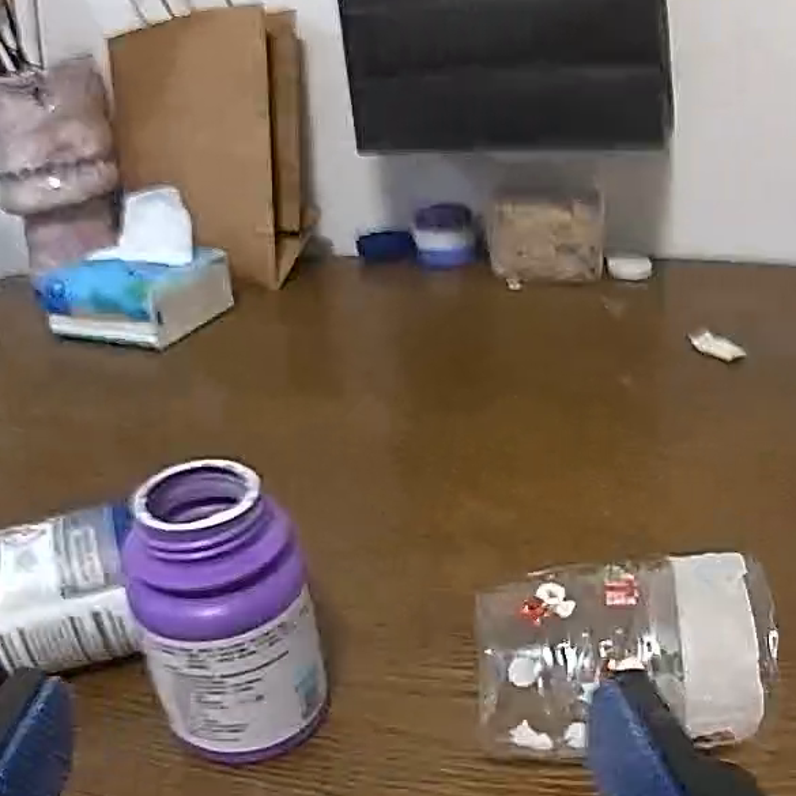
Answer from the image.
Operator: How far apart, point to point, are the purple jar @ column 225, row 614 and the blue-and-silver jar @ column 38, row 591?
1. 182 mm
2. 696 mm
3. 93 mm
4. 356 mm
Robot: 3. 93 mm
Operator: How much distance separates the camera from the blue-and-silver jar @ column 38, row 591?
1. 444 mm
2. 143 mm
3. 305 mm
4. 209 mm
Robot: 3. 305 mm
Operator: Guess the length of the purple jar @ column 225, row 614.
1. 29 mm
2. 206 mm
3. 56 mm
4. 108 mm
Robot: 4. 108 mm
Operator: Test: the purple jar @ column 225, row 614 width greater than 40 mm?
1. No
2. Yes
Robot: 2. Yes
Operator: What's the distance from my viewpoint to the purple jar @ column 225, row 614?
1. 392 mm
2. 165 mm
3. 255 mm
Robot: 3. 255 mm
